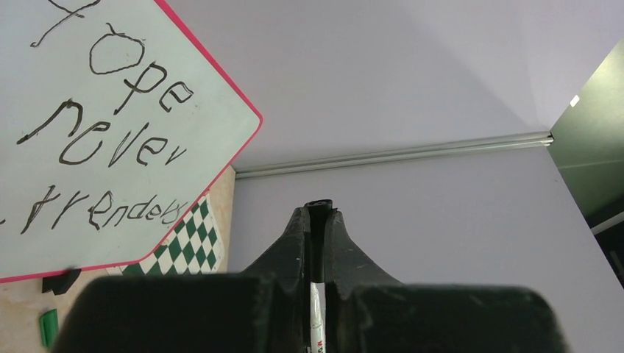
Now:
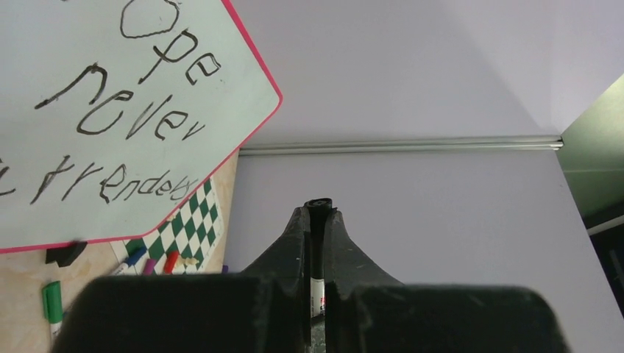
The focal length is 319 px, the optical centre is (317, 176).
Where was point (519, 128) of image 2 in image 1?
[508, 127]
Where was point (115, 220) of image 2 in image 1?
[108, 247]
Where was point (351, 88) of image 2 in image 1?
[336, 104]
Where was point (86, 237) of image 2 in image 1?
[80, 265]
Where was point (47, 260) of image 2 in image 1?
[43, 290]
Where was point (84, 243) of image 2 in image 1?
[78, 270]
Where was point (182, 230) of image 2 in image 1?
[181, 254]
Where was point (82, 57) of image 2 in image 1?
[56, 94]
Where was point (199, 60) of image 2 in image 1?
[170, 89]
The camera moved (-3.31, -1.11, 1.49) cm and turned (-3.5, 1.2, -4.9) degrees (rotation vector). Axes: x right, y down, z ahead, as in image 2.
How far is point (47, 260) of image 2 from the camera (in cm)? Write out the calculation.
In image 1: (43, 290)
Lens distortion: small
Without the rotation = (43, 290) rotated by (3.5, -1.2, 4.9) degrees = (28, 246)
Parallax in x = 28 - 47 = -19 px
Pixels from centre = 28 - 317 = -289 px
Depth = (focal length × move right - pixels from centre × move ahead) / parallax = (319 × (-3.31) - (-289) × 1.49) / (-19) = (-1055.89 - (-430.61)) / (-19) = -625.28 / (-19) = 32.9 cm
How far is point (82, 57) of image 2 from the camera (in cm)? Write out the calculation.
In image 1: (56, 94)
Lens distortion: small
Without the rotation = (56, 94) rotated by (3.5, -1.2, 4.9) degrees = (48, 48)
Parallax in x = 48 - 82 = -34 px
Pixels from centre = 48 - 317 = -269 px
Depth = (focal length × move right - pixels from centre × move ahead) / parallax = (319 × (-3.31) - (-269) × 1.49) / (-34) = (-1055.89 - (-400.81)) / (-34) = -655.08 / (-34) = 19.3 cm
